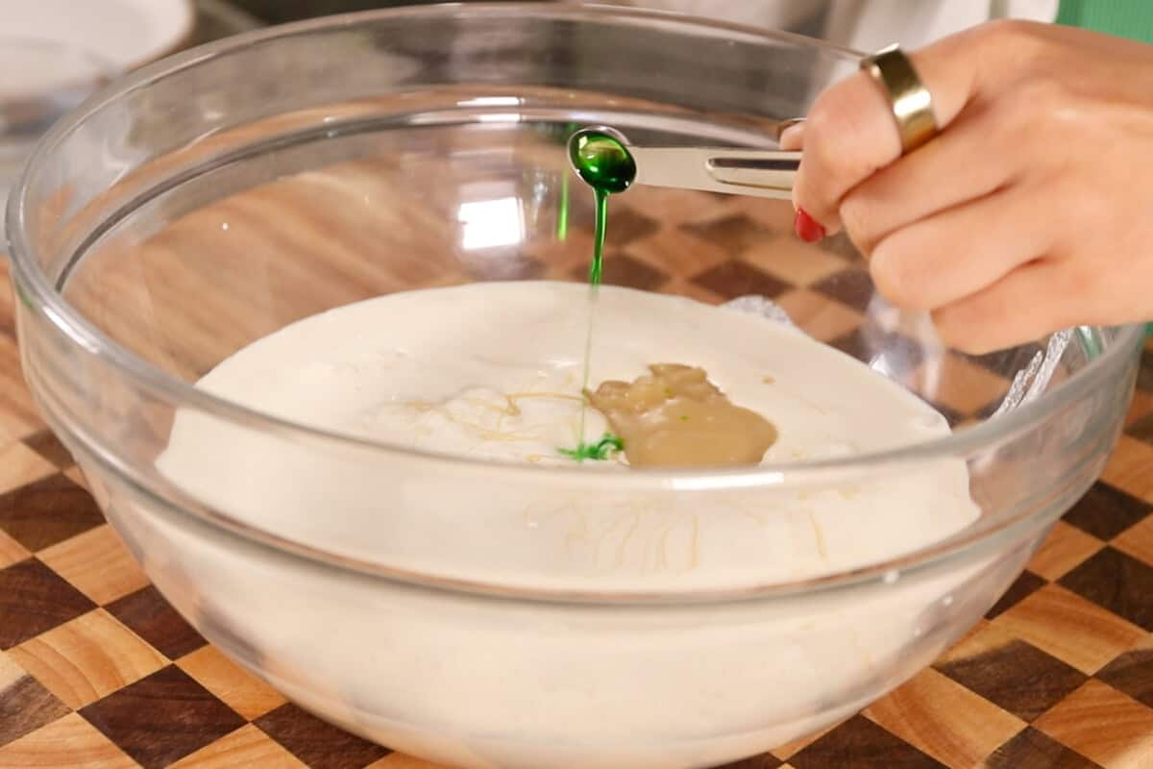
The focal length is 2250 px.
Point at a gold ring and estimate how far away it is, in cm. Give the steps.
Pixel: (903, 96)
Endpoints: (882, 50), (923, 143)
Size in the image = sqrt((923 - 882)^2 + (143 - 50)^2) = 102 px
Actual size: about 2.0 cm
Depth = focal length * actual size / size in the image = 2250 * 2.0 / 102 = 44.1 cm
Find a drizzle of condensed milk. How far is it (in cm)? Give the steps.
Pixel: (682, 421)
Endpoints: (588, 395), (774, 441)
Size in the image = sqrt((774 - 588)^2 + (441 - 395)^2) = 192 px
Actual size: about 4.5 cm
Depth = focal length * actual size / size in the image = 2250 * 4.5 / 192 = 52.7 cm
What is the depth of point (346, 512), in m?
0.414
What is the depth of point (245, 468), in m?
0.417
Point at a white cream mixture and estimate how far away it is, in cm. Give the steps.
Pixel: (530, 414)
Endpoints: (179, 420), (963, 472)
Size in the image = sqrt((963 - 179)^2 + (472 - 420)^2) = 786 px
Actual size: about 17.7 cm
Depth = focal length * actual size / size in the image = 2250 * 17.7 / 786 = 50.7 cm
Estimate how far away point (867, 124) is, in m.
0.436
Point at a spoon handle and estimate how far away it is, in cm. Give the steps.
Pixel: (717, 169)
Endpoints: (636, 163), (796, 175)
Size in the image = sqrt((796 - 636)^2 + (175 - 163)^2) = 160 px
Actual size: about 3.5 cm
Depth = focal length * actual size / size in the image = 2250 * 3.5 / 160 = 49.2 cm
